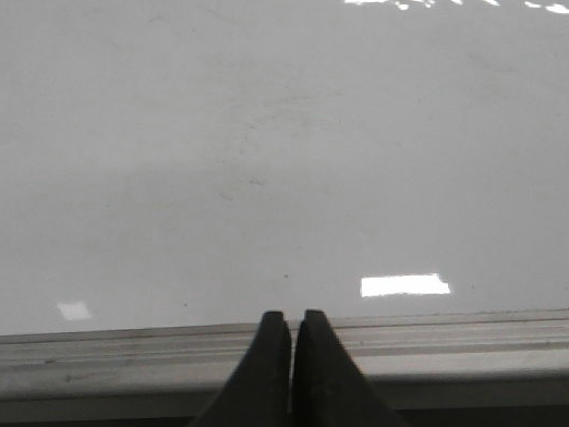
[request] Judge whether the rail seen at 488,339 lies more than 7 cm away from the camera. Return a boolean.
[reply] True
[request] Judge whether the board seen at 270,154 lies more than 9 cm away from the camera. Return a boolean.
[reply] True
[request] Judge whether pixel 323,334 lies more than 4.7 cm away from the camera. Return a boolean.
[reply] True
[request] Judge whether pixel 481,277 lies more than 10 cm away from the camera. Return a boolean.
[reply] True
